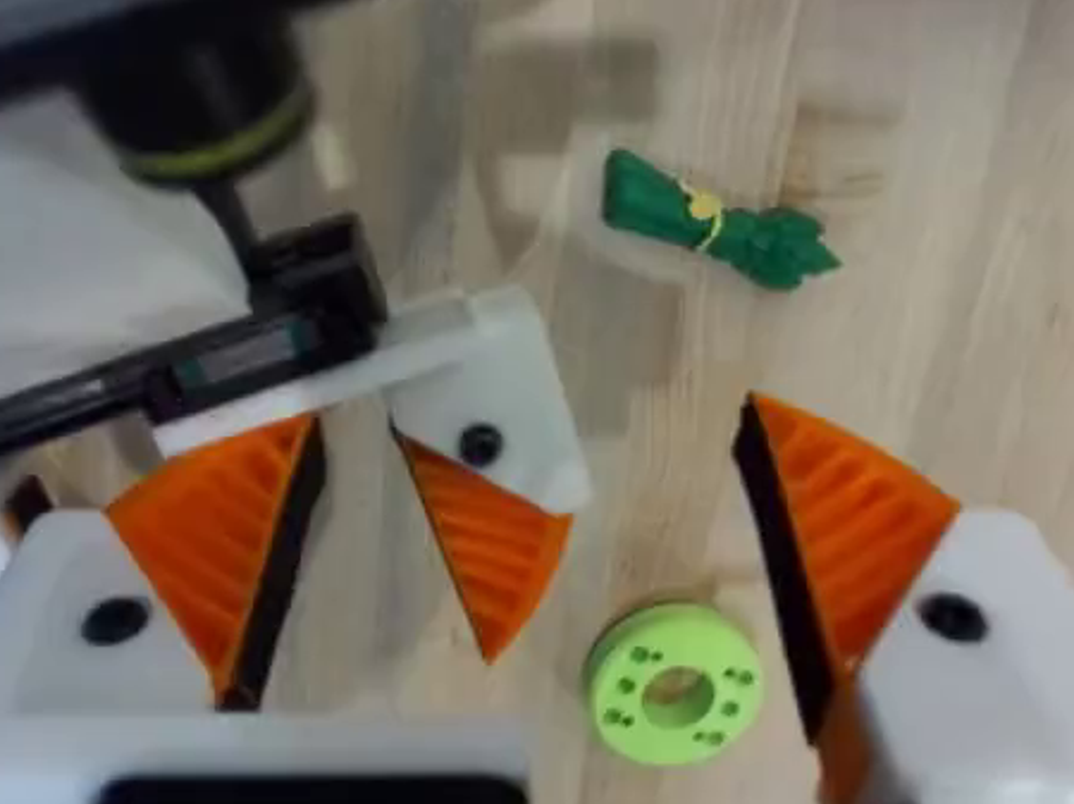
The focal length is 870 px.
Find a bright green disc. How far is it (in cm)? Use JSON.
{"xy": [674, 666], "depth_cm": 45.2}
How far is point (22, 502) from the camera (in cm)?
21.3
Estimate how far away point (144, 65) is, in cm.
6.9
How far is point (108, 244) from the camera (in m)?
0.131
